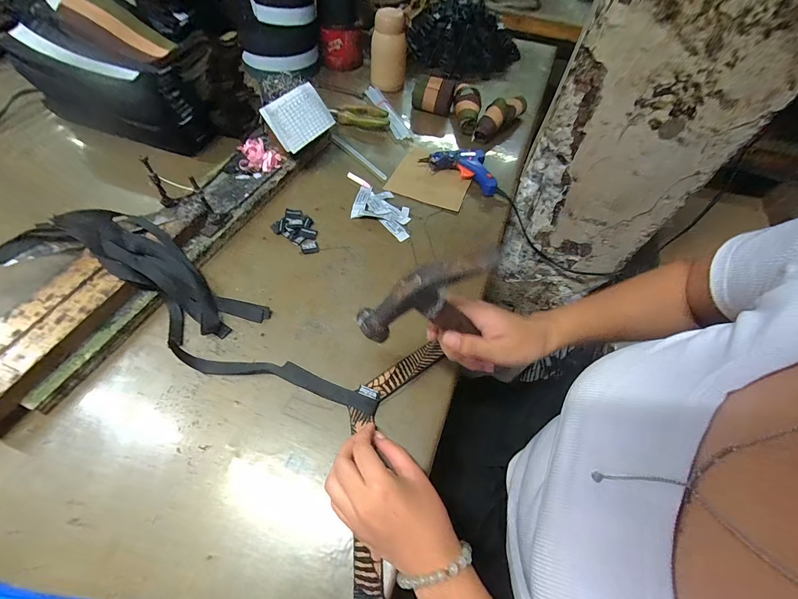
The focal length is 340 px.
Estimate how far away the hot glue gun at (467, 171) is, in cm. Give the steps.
Edges: (421, 159), (494, 195)
Real span ≈ 14.5 cm
Apparent span = √((494 - 421)² + (195 - 159)²) = 81 px
Distance = focal length × real span / apparent span = 340 × 14.5 / 81 = 60.9 cm
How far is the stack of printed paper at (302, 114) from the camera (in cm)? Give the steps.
Edges: (274, 134), (323, 101)
Real span ≈ 9.4 cm
Apparent span = √((323 - 274)² + (134 - 101)²) = 59 px
Distance = focal length × real span / apparent span = 340 × 9.4 / 59 = 54.2 cm
